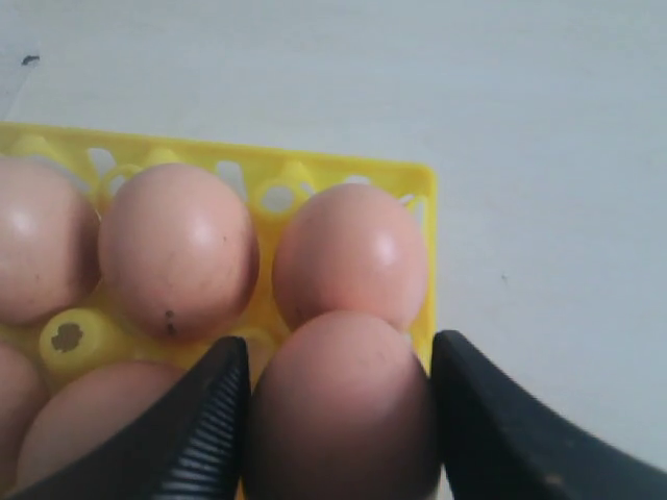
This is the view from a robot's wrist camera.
The brown egg @ (340, 416): nearer than 1 cm to the end effector's fingertips?
=> no
